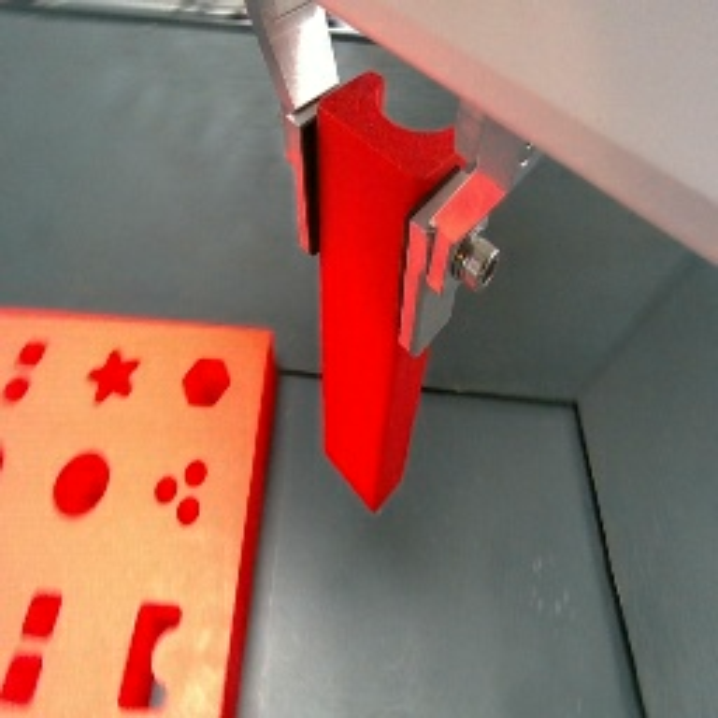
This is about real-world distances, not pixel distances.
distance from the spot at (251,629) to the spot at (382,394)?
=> Approximately 19.5 centimeters
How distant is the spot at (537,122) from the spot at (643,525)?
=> Approximately 33.2 centimeters
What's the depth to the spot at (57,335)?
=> Approximately 34.3 centimeters
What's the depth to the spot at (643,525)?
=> Approximately 31.6 centimeters
